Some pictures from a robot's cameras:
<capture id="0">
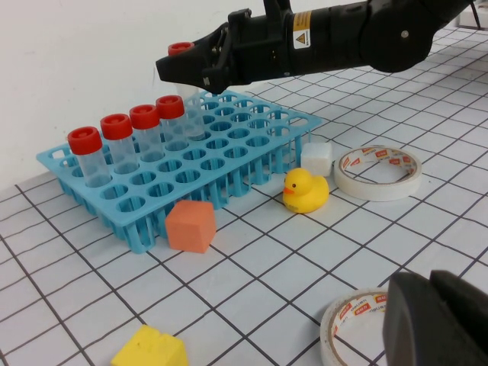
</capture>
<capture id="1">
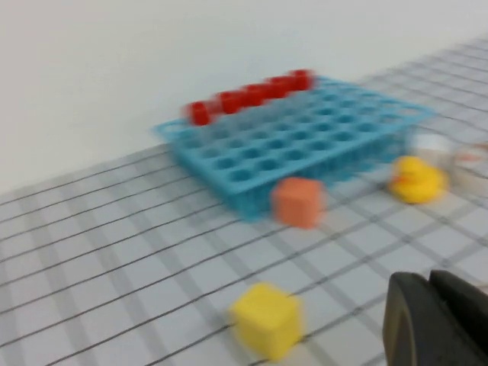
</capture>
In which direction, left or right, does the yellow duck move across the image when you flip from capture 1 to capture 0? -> left
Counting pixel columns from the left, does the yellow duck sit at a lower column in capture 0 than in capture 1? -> yes
